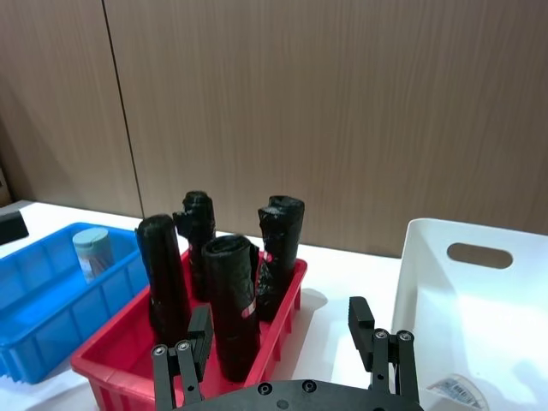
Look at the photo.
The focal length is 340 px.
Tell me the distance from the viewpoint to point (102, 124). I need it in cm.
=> 68.4 cm
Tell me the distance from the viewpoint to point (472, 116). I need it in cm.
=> 46.1 cm
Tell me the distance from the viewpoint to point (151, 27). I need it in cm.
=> 57.3 cm
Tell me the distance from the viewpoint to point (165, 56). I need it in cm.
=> 58.6 cm
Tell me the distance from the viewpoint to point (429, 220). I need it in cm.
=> 46.2 cm
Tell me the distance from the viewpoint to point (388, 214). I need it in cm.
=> 56.0 cm
